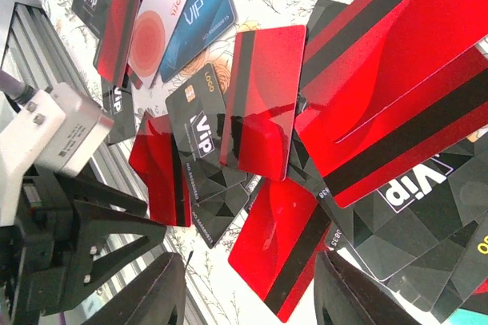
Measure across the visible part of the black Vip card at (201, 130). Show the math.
Real size ≈ 8.5 cm
Endpoints: (187, 81), (220, 192)
Apparent size = √((220 - 187)² + (192 - 81)²) = 116 px
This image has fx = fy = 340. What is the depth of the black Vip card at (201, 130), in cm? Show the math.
Distance from the camera = focal length × real size / apparent size = 340 × 8.5 / 116 = 24.9 cm
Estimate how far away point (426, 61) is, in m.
0.15
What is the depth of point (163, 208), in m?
0.27
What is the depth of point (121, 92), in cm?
31.4
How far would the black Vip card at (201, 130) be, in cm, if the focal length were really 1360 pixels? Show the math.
Distance from the camera = focal length × real size / apparent size = 1360 × 8.5 / 116 = 99.7 cm
